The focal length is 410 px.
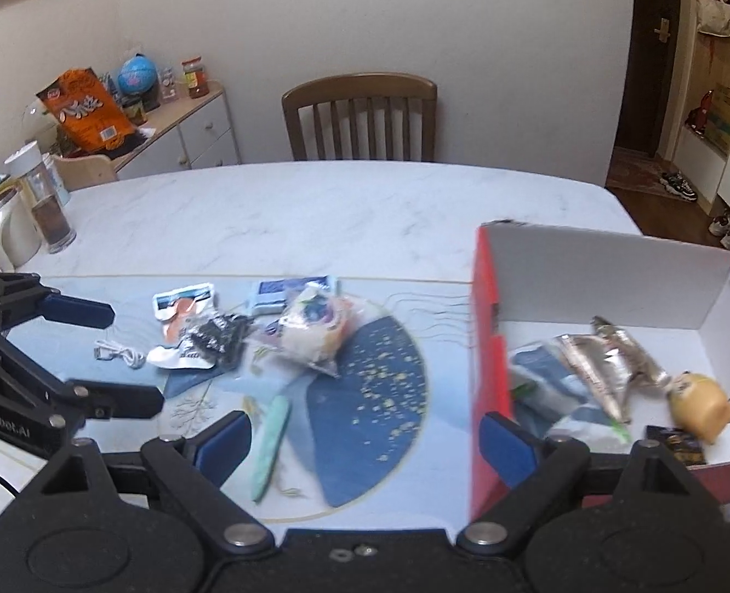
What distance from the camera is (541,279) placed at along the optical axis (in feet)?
1.093

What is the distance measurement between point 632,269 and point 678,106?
281.7 centimetres

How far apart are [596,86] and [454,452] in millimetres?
1195

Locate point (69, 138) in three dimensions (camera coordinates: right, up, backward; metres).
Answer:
(-0.694, 0.385, -0.725)

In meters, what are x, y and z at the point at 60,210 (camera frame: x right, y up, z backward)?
(-0.526, 0.158, -0.550)

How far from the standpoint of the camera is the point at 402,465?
0.911 feet

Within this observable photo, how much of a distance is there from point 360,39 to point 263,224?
80.5 cm

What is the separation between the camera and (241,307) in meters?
0.416

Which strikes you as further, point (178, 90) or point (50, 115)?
point (178, 90)

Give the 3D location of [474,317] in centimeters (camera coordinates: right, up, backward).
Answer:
(9.1, -1.7, -33.3)

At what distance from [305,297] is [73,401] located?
0.229 metres

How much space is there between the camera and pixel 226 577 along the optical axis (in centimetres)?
4.1

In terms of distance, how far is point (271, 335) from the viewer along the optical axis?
0.330 m

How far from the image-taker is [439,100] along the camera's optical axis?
110.2cm

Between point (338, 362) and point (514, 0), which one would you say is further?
point (514, 0)

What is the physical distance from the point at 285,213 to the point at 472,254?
0.842 feet

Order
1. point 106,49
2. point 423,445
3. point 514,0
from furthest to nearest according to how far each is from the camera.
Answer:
point 106,49 > point 514,0 > point 423,445

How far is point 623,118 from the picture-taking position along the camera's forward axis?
7.318ft

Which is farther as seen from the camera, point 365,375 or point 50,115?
point 50,115

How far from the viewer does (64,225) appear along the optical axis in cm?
56.4

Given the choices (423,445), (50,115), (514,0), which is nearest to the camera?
(423,445)

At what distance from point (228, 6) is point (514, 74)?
2.856 ft

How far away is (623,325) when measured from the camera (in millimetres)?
352
